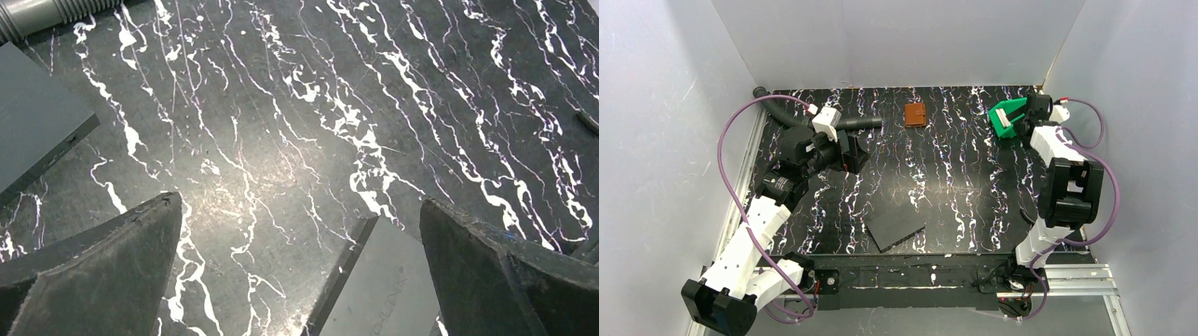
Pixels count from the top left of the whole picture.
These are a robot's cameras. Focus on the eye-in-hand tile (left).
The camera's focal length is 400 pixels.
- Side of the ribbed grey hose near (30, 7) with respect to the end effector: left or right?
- Left.
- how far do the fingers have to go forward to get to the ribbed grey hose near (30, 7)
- 24.4cm.
